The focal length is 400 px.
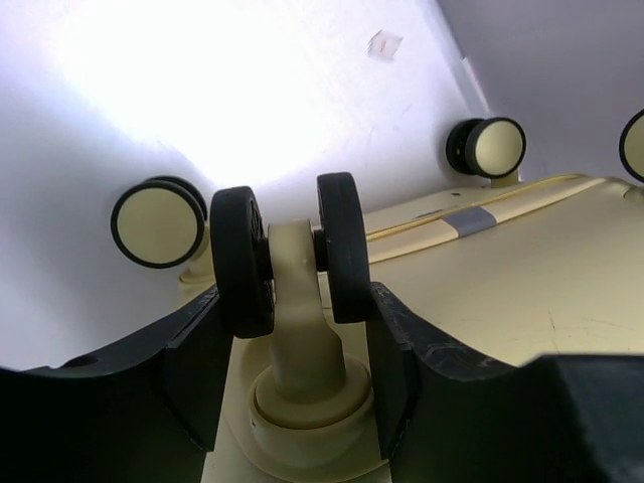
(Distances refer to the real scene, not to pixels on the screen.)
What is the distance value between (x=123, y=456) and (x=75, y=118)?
0.243 m

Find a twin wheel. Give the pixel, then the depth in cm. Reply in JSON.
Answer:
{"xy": [242, 264], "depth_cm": 11.8}

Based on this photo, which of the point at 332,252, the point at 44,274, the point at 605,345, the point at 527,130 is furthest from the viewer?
the point at 527,130

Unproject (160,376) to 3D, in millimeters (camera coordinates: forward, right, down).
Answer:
(78, -31, 26)

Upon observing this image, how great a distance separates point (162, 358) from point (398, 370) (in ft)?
0.165

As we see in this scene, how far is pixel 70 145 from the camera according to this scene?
0.249 meters

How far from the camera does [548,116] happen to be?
371 mm

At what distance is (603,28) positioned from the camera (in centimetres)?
28.7

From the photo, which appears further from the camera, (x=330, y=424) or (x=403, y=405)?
(x=330, y=424)

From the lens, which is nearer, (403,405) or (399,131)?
(403,405)

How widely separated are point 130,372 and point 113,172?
23.2cm

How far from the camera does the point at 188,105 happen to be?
0.273 metres

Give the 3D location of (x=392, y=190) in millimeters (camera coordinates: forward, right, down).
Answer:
(365, 73, -50)

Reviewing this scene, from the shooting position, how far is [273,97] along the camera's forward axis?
29.7 cm

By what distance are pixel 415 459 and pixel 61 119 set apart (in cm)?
27.1

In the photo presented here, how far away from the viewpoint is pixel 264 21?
0.282 m

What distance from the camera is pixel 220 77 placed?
0.278 metres

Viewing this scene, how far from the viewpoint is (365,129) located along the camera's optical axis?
0.338 m
